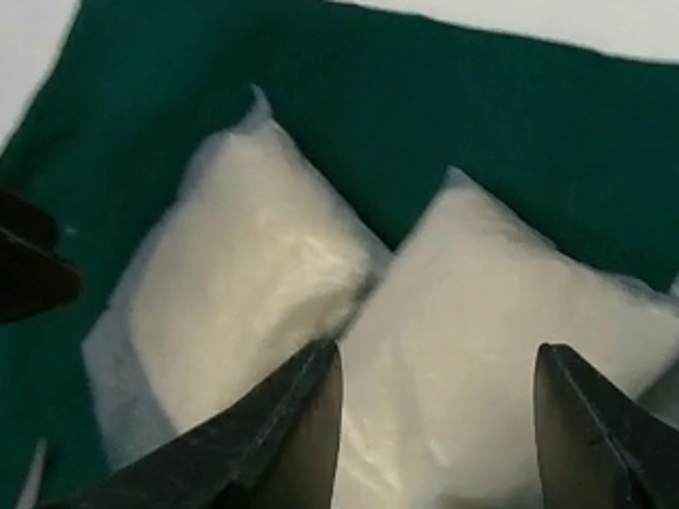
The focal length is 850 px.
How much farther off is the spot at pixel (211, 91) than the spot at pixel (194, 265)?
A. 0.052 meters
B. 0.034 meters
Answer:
A. 0.052 meters
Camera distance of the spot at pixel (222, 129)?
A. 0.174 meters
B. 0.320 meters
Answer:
B. 0.320 meters
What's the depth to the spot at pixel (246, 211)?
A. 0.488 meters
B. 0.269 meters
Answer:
B. 0.269 meters
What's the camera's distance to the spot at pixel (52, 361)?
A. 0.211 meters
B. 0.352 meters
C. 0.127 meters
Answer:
B. 0.352 meters
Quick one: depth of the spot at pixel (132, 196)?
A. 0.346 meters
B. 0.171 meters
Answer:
A. 0.346 meters
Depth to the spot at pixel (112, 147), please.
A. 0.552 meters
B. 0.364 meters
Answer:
B. 0.364 meters
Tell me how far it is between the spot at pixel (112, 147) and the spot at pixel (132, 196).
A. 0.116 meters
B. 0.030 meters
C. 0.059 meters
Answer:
B. 0.030 meters
